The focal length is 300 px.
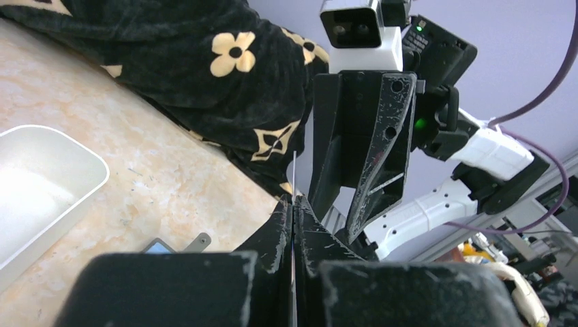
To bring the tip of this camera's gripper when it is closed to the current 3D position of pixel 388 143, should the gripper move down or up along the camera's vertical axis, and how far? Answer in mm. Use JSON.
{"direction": "up", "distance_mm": 33}

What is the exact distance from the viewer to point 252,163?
0.714 metres

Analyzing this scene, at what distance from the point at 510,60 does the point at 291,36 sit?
0.511m

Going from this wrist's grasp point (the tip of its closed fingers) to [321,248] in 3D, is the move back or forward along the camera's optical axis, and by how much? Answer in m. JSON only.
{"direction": "back", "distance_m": 0.068}

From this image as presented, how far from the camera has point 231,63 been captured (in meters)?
0.588

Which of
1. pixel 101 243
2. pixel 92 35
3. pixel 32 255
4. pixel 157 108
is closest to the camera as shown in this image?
pixel 32 255

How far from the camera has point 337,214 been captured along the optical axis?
2.820 ft

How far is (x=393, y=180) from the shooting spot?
8.95 inches

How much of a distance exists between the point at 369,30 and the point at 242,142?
0.487m

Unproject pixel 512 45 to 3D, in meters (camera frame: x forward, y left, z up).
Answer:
(0.644, -0.484, 0.260)

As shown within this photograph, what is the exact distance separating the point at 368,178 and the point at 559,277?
1034 millimetres

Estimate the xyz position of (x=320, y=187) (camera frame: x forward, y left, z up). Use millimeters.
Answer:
(219, -20, -18)

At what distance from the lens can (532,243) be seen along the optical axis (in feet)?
2.808

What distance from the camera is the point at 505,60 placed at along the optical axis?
65.6 centimetres

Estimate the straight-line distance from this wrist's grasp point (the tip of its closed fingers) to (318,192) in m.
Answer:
0.070

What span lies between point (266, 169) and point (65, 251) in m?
0.459

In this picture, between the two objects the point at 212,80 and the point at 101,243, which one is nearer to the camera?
the point at 101,243

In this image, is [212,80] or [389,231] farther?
[212,80]

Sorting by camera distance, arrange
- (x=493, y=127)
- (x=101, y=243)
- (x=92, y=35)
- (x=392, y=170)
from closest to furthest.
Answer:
(x=392, y=170)
(x=101, y=243)
(x=493, y=127)
(x=92, y=35)

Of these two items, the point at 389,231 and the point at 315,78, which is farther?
the point at 389,231

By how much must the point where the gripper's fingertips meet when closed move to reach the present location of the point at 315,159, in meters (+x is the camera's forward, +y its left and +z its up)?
(0.077, -0.016, 0.023)

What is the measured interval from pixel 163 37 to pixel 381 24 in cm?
45.0

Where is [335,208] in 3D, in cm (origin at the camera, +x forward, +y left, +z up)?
(88.3, -12.6, -13.4)

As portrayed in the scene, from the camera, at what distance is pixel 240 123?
643 mm

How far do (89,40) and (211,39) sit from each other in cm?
20.6

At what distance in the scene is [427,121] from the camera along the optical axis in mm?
323

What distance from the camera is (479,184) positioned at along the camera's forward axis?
495 millimetres
